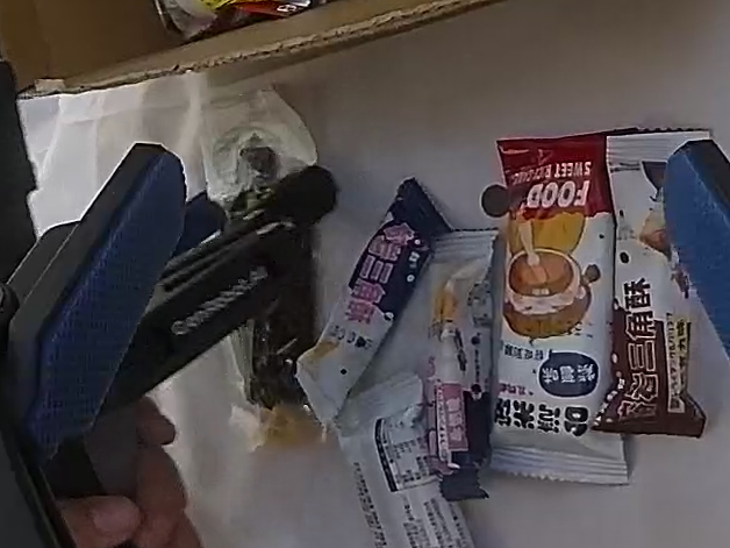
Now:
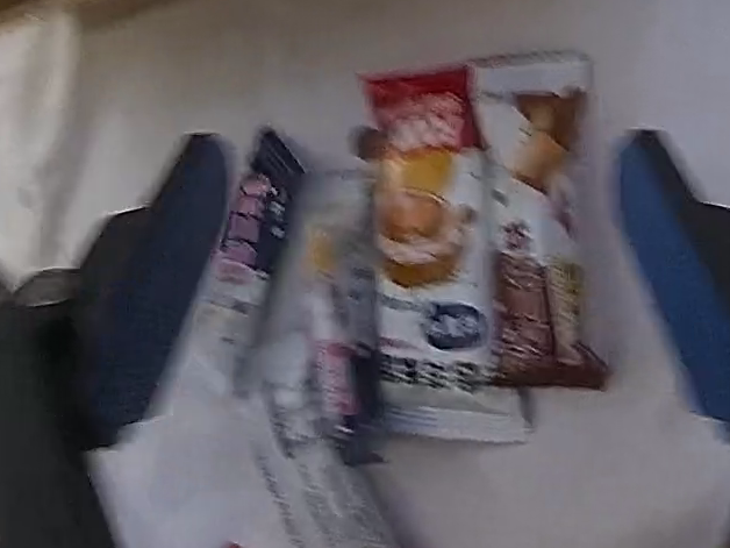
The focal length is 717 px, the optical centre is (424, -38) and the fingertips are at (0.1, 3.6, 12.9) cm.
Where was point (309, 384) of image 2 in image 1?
[421, 422]
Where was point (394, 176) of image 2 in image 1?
[525, 234]
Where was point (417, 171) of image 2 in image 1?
[548, 231]
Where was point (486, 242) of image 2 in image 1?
[608, 298]
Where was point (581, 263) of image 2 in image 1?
[691, 319]
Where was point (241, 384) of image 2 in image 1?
[351, 418]
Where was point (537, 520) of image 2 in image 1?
out of view
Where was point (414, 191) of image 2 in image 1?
[543, 249]
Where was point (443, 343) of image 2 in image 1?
[557, 390]
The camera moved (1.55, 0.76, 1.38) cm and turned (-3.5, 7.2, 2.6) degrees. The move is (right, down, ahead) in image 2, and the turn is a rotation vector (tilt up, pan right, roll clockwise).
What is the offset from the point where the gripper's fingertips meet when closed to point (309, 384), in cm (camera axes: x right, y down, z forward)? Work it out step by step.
Same point in image 1: (421, 422)
Lens distortion: too large to triangulate
Depth by eye ≈ 18.3 cm
Right of the camera ≈ -3.4 cm
Down from the camera ≈ 12.4 cm
From the fingertips = (right, down, depth) - fingertips = (-3.4, 12.4, 18.3) - (0.1, 3.6, 12.9) = (-3.5, 8.8, 5.4) cm
If I closed now, would that point be between the fingertips? no
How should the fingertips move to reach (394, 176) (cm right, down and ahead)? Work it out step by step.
Same point in image 1: (525, 234)
Lens distortion: too large to triangulate
Depth by eye ≈ 18.5 cm
Right of the camera ≈ -0.8 cm
Down from the camera ≈ 5.7 cm
From the fingertips = (right, down, depth) - fingertips = (-0.8, 5.7, 18.5) - (0.1, 3.6, 12.9) = (-0.9, 2.1, 5.6) cm
If I closed now, would that point be between the fingertips? no
